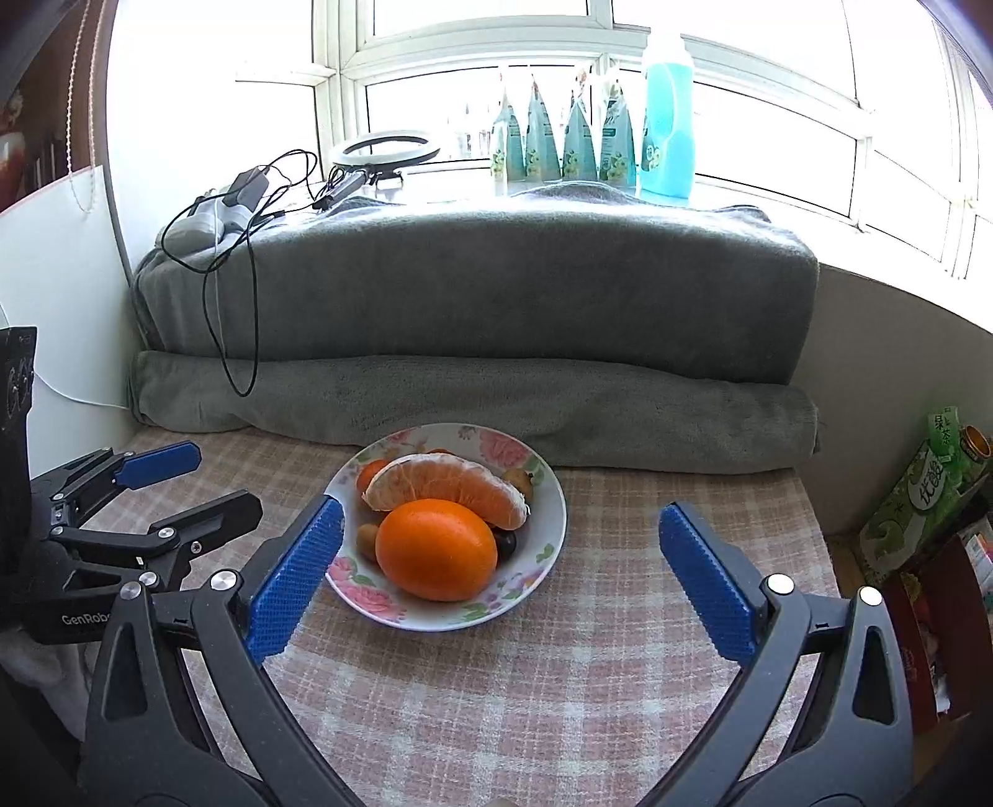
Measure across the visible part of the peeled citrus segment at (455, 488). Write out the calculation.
Real size ≈ 10.4 cm
Endpoints: (372, 476), (524, 498)
Size in the image = √((524 − 372)² + (498 − 476)²) = 154 px
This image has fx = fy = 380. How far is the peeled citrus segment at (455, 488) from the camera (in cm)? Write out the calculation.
Depth = focal length × real size / size in the image = 380 × 10.4 / 154 = 25.7 cm
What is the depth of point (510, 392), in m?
0.319
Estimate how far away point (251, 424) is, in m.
0.381
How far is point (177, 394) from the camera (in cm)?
37.6
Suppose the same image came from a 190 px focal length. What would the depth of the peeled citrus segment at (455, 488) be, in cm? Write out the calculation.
Depth = focal length × real size / size in the image = 190 × 10.4 / 154 = 12.8 cm
